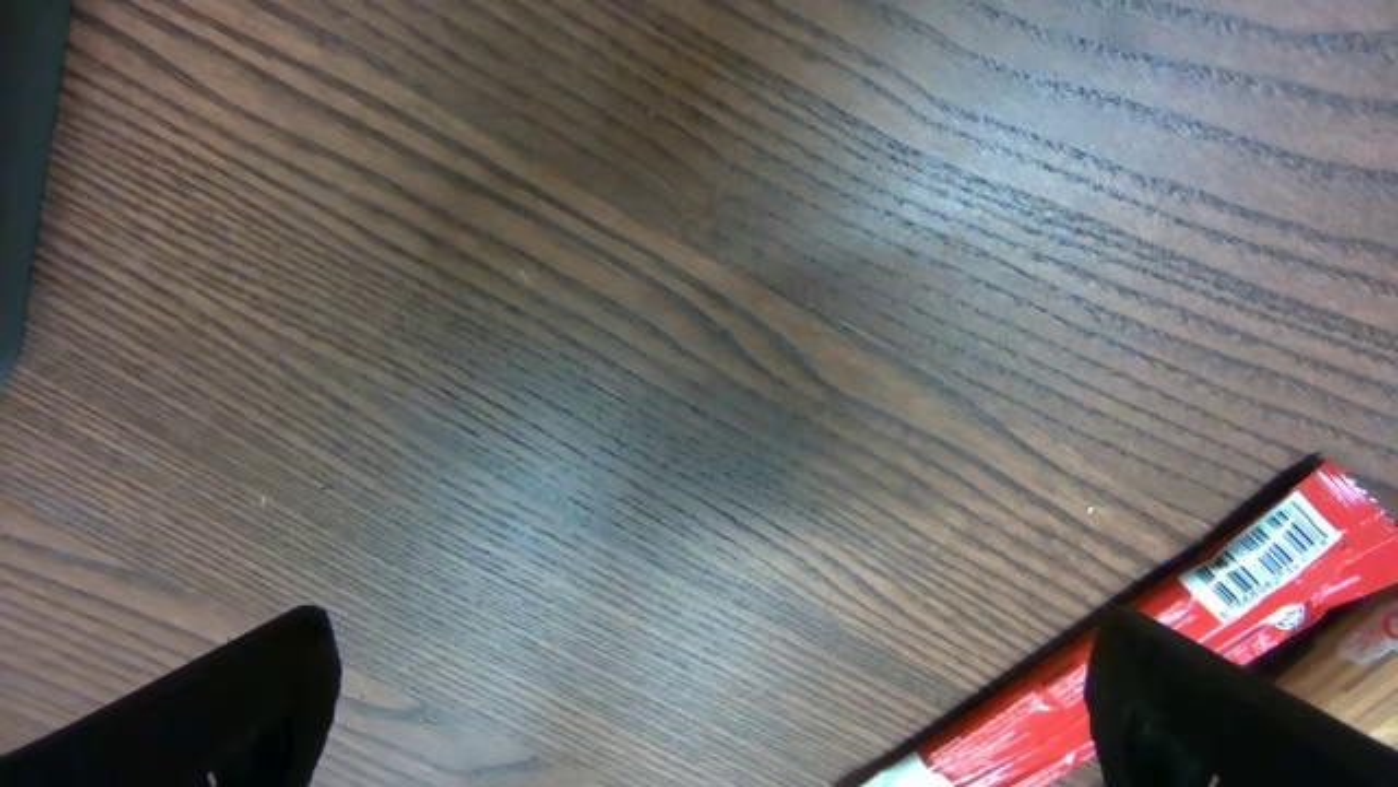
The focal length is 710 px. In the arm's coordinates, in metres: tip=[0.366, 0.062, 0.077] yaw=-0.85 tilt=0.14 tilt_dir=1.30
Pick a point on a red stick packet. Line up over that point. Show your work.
Red stick packet: at (1307, 558)
Spot straight below the gripper: (724, 420)
Gap right in the picture ~ 0.141 m
Gap up in the picture ~ -0.026 m
Picture right, in the arm's axes = (cos(yaw), sin(yaw)) = (cos(-0.85), sin(-0.85)) = (0.660, -0.751)
Picture up, in the arm's axes = (-sin(yaw), cos(yaw)) = (0.751, 0.660)
Move = gap right * picture right + gap up * picture up = 0.141 * (0.660, -0.751) + (-0.026) * (0.751, 0.660) = (0.074, -0.123) m
Goal = tip + move = (0.366, 0.062) + (0.074, -0.123) = (0.440, -0.061) m
Length of the move = sqrt(0.074**2 + (-0.123)**2) = 0.144 m
Lined up already (within 0.02 m)? 0.144 >= 0.02, so no
